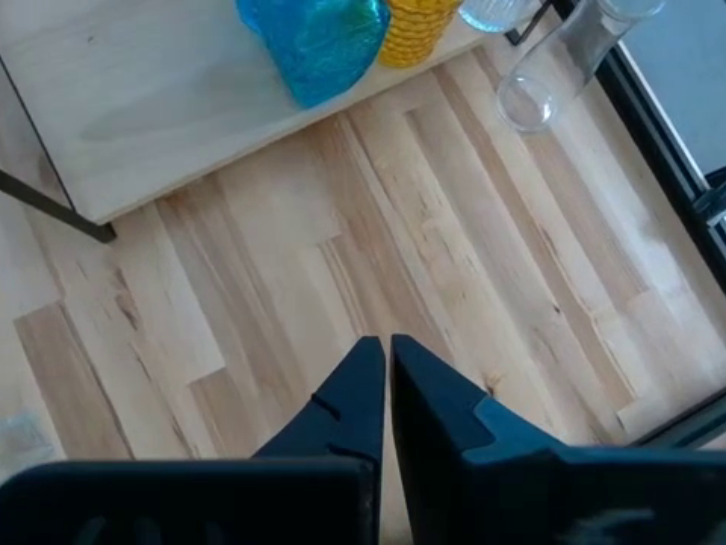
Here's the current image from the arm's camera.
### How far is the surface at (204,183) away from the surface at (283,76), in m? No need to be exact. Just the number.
0.11

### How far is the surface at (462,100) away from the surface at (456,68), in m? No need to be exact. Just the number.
0.03

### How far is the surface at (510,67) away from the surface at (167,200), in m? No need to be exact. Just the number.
0.33

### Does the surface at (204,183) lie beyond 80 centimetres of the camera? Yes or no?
No

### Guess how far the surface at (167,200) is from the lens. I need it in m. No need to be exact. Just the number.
0.39

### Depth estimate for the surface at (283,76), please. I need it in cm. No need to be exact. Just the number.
35

